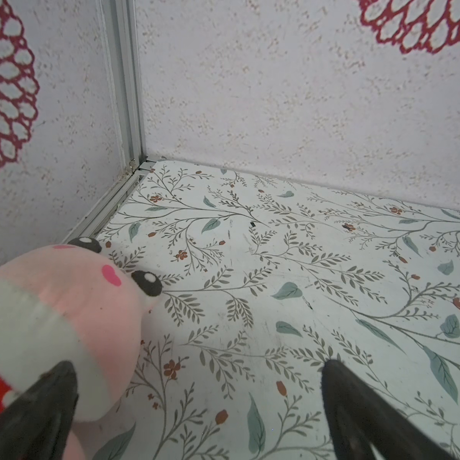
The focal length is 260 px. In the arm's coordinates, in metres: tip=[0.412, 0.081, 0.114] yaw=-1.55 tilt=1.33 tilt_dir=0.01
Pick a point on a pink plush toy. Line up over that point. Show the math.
Pink plush toy: at (59, 305)
Where the gripper would land: (196, 452)
Offset right in the picture ≈ -0.078 m
Offset up in the picture ≈ 0.046 m
Picture right, in the arm's axes = (cos(yaw), sin(yaw)) = (cos(-1.55), sin(-1.55)) = (0.021, -1.000)
Picture up, in the arm's axes = (-sin(yaw), cos(yaw)) = (1.000, 0.021)
Move = offset right * picture right + offset up * picture up = -0.078 * (0.021, -1.000) + 0.046 * (1.000, 0.021) = (0.044, 0.079) m
New position = tip + move = (0.412, 0.081) + (0.044, 0.079) = (0.456, 0.160) m
Length of the move = sqrt(0.044^2 + 0.079^2) = 0.090 m
Lined up before moving (within 0.02 m)? 0.090 >= 0.02, so no
